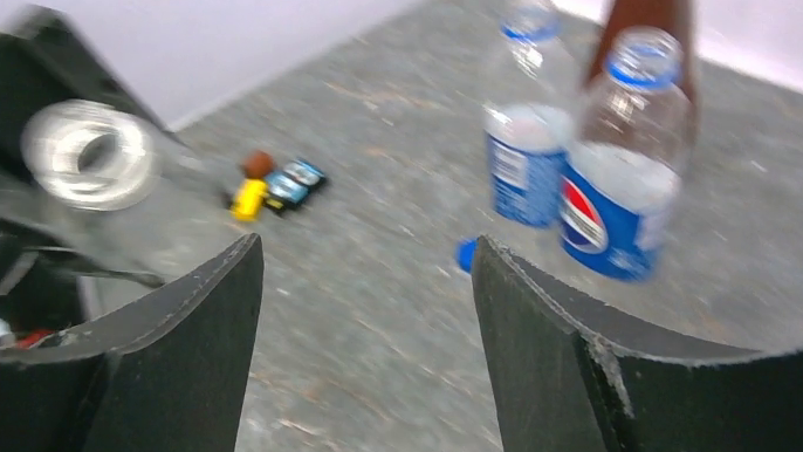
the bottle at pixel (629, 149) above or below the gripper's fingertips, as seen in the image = Above
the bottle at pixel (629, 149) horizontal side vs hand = Right
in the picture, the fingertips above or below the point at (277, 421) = Above
